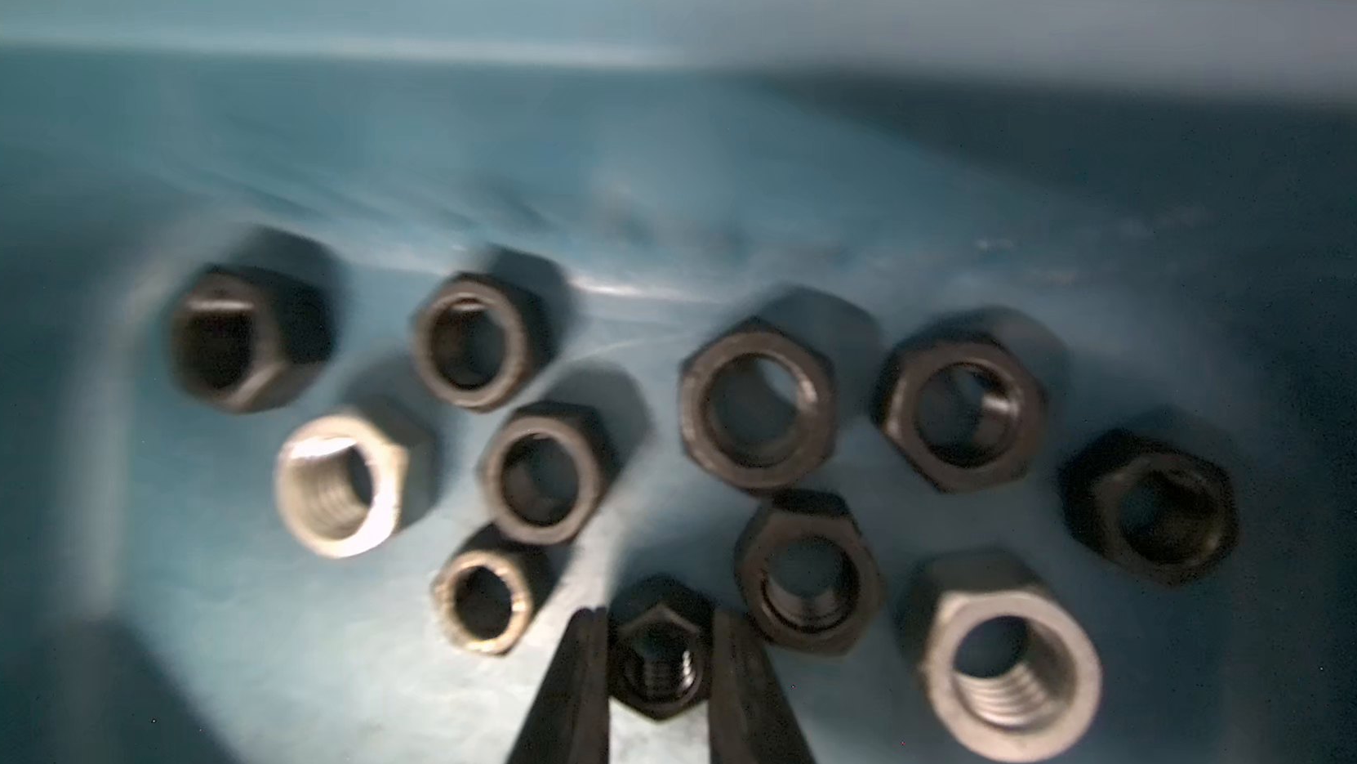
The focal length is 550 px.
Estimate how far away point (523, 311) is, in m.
0.094
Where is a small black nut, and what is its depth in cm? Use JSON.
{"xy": [660, 614], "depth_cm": 9.0}
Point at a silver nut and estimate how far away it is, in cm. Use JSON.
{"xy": [350, 481], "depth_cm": 10.4}
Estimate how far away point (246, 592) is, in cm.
11.5
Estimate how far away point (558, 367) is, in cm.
10.2
